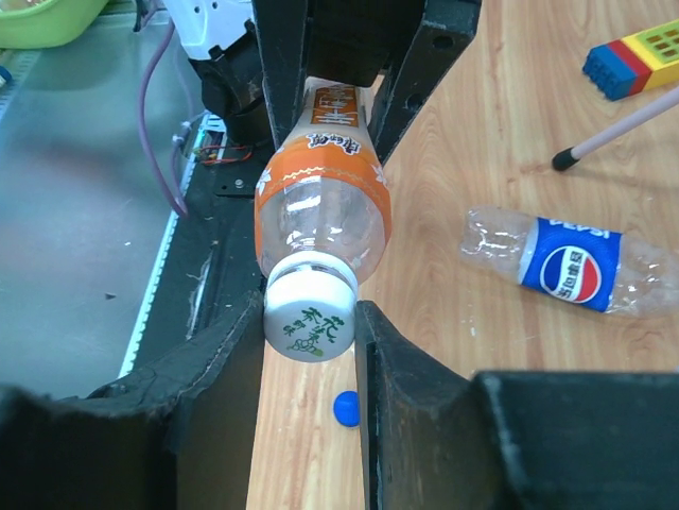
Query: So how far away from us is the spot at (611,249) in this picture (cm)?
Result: About 42 centimetres.
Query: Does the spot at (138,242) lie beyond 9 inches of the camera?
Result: Yes
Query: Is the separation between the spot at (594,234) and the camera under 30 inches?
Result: Yes
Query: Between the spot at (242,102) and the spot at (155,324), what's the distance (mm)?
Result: 253 millimetres
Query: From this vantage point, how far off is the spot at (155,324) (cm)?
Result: It's 48 centimetres away.
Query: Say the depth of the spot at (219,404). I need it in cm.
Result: It's roughly 9 centimetres from the lens.
